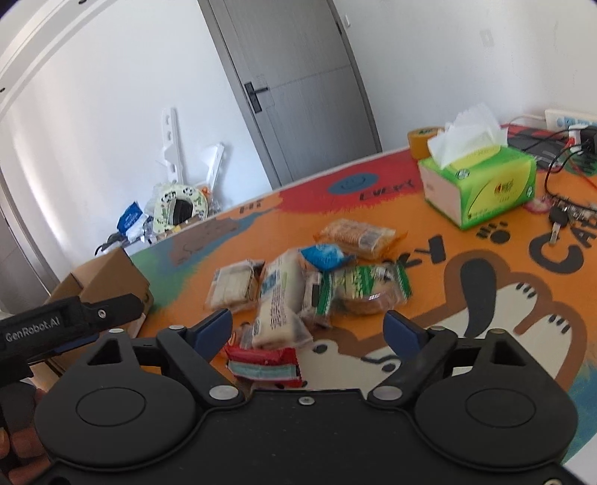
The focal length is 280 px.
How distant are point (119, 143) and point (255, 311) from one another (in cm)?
209.2

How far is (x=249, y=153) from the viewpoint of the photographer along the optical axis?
1841 mm

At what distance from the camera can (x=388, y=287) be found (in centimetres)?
22.2

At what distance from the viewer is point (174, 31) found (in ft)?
4.35

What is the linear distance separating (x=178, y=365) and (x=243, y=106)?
6.330 ft

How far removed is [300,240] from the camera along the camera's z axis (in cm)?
38.2

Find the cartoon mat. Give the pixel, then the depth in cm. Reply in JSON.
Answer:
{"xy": [485, 298], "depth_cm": 19.6}

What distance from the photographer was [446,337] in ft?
0.27

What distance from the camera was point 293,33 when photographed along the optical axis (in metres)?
1.47

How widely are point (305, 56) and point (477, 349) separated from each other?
1984 millimetres

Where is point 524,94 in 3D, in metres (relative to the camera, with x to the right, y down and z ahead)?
(0.578, -0.406, 0.488)

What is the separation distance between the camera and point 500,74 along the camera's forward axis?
1.750 feet

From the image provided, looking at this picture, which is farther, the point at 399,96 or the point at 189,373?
the point at 399,96

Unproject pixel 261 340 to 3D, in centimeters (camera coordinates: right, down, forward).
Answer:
(-3.6, 7.5, 21.5)

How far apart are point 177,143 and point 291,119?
2.641ft

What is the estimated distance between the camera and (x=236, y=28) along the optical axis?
4.595ft

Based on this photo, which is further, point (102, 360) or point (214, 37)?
point (214, 37)

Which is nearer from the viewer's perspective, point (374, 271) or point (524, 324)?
point (524, 324)
